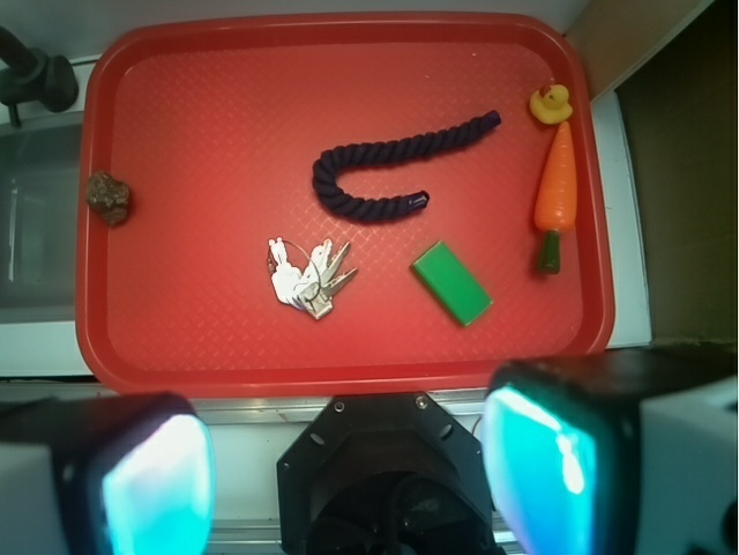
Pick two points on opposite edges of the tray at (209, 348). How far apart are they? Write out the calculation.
Physical size ≈ 40.7 cm
Edges: (79, 209), (601, 200)
Size in pixels = √((601 − 79)² + (209 − 200)²) = 522 px
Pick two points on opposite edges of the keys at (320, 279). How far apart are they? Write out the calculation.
Physical size ≈ 5.9 cm
Edges: (272, 278), (349, 280)
Size in pixels = √((349 − 272)² + (280 − 278)²) = 77 px
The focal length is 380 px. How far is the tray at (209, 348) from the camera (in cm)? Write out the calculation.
Depth = focal length × physical size ÷ size in pixels = 380 × 40.7 ÷ 522 = 29.6 cm
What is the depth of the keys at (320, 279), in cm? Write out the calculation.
Depth = focal length × physical size ÷ size in pixels = 380 × 5.9 ÷ 77 = 29.1 cm
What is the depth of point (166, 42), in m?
0.301
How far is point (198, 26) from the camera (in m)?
0.300
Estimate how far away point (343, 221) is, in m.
0.300
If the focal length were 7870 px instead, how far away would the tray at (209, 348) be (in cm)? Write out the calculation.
Depth = focal length × physical size ÷ size in pixels = 7870 × 40.7 ÷ 522 = 613.6 cm
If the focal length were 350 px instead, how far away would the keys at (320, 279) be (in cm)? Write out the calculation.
Depth = focal length × physical size ÷ size in pixels = 350 × 5.9 ÷ 77 = 26.8 cm
